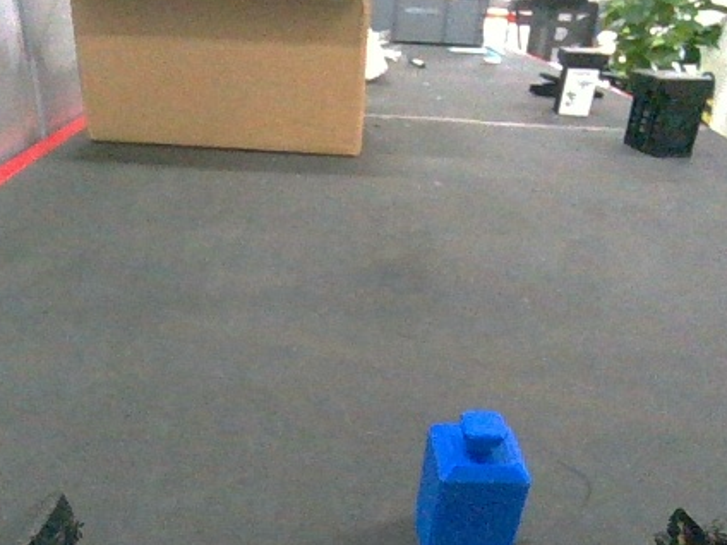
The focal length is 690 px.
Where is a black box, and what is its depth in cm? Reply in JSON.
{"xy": [669, 98], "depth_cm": 121.5}
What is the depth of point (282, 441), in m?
0.474
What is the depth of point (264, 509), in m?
0.416
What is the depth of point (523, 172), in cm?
112.3
